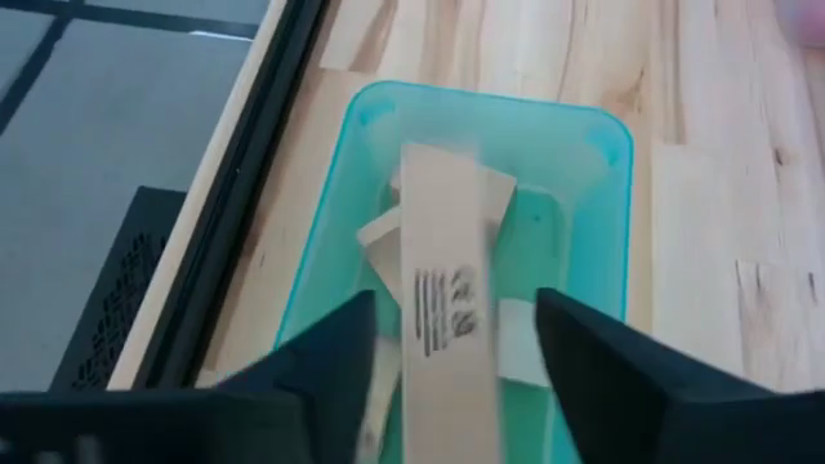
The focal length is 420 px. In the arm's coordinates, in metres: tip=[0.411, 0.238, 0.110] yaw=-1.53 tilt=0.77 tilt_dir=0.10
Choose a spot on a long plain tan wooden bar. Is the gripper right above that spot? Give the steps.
Long plain tan wooden bar: at (445, 309)
Spot straight below the gripper: (452, 355)
Gap right in the image ~ -0.002 m
Gap up in the image ~ 0.021 m
Image right, in the arm's axes = (cos(yaw), sin(yaw)) = (cos(-1.53), sin(-1.53)) = (0.041, -0.999)
Image up, in the arm's axes = (-sin(yaw), cos(yaw)) = (0.999, 0.041)
Move = gap right * image right + gap up * image up = -0.002 * (0.041, -0.999) + 0.021 * (0.999, 0.041) = (0.021, 0.003) m
Goal = tip + move = (0.411, 0.238) + (0.021, 0.003) = (0.432, 0.241) m
Distance to move = sqrt(0.021**2 + 0.003**2) = 0.021 m
Lined up (within 0.02 m)? 0.021 >= 0.02, so no
